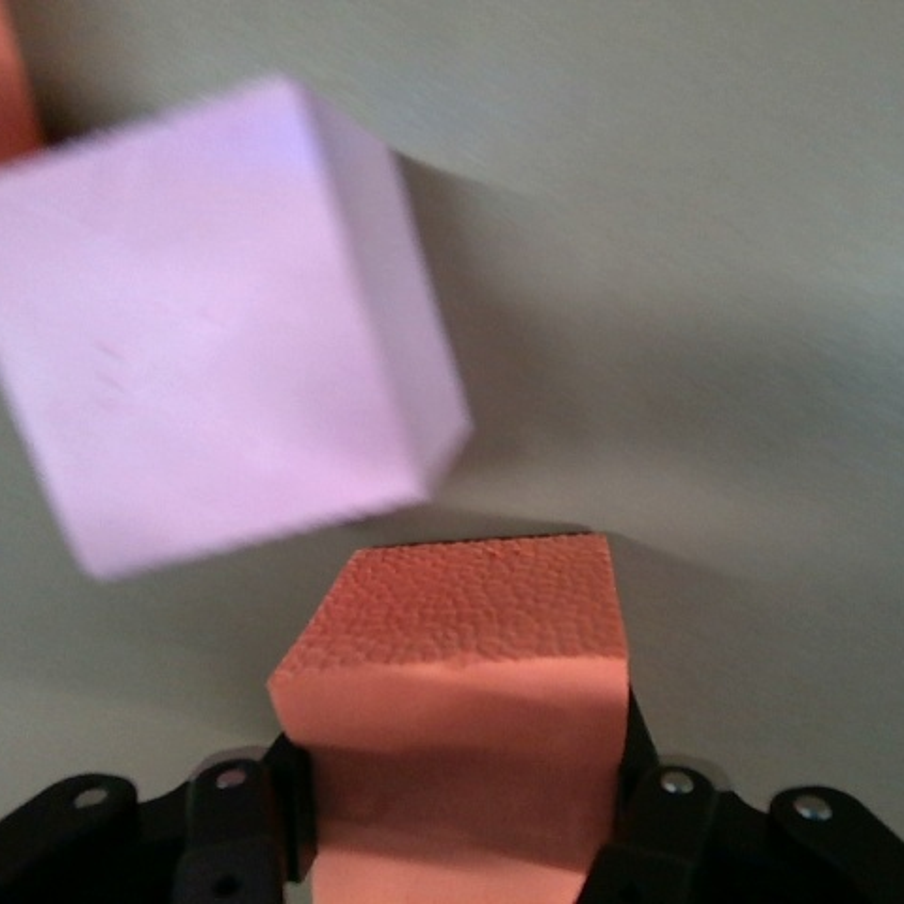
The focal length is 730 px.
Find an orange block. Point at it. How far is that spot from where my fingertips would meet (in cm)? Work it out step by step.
Where the fingertips would meet: at (476, 736), depth ≈ 16.4 cm
Orange block: at (451, 688), depth ≈ 11.8 cm
Ahead = object depth - fingertip depth = 11.8 - 16.4 = -4.6 cm
Right of the fingertips ≈ -0.1 cm
Down from the fingertips ≈ -2.5 cm
Distance = sqrt(ahead^2 + right^2 + down^2) = sqrt((-4.6)^2 + (-0.1)^2 + (-2.5)^2) = 5.2 cm
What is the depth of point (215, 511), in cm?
11.6
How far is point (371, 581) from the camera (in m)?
0.154
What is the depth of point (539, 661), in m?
0.118
